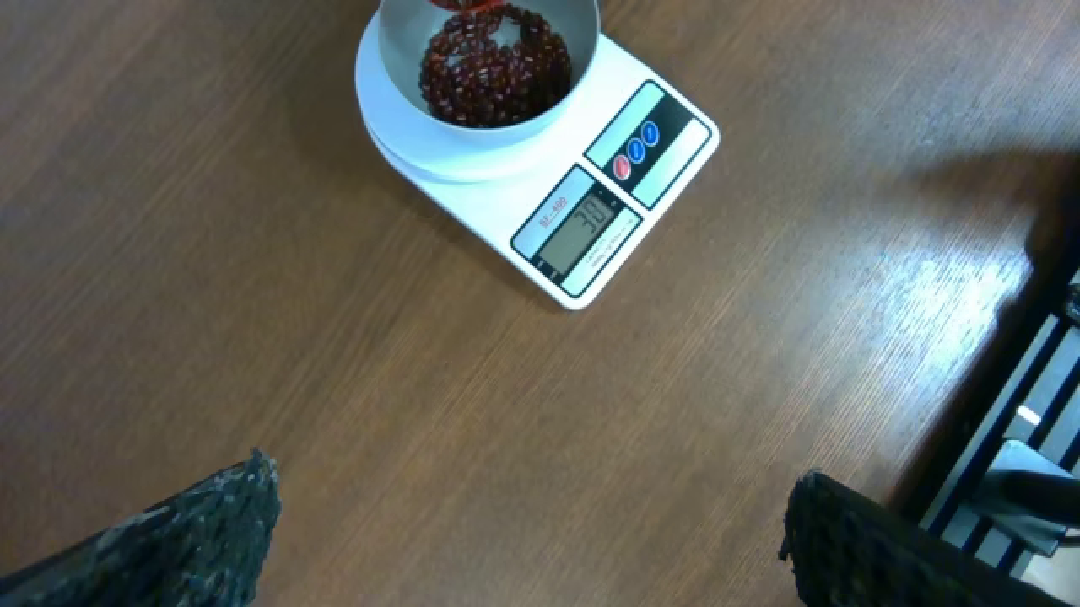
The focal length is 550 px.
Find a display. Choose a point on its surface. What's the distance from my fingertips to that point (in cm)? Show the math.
Where the fingertips would meet: pixel (535, 498), depth ≈ 9.5 cm
Display: pixel (591, 218), depth ≈ 34.3 cm
Ahead = object depth - fingertip depth = 34.3 - 9.5 = 24.8 cm
Right of the fingertips ≈ 3.2 cm
Down from the fingertips ≈ -8.7 cm
Straight-line distance = √(ahead² + right² + down²) = √(24.8² + 3.2² + (-8.7)²) = 26.5 cm
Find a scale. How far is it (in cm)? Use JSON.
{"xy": [561, 194], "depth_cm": 34.2}
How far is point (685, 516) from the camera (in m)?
0.332
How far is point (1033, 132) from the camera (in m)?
0.360
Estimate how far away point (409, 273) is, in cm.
36.0
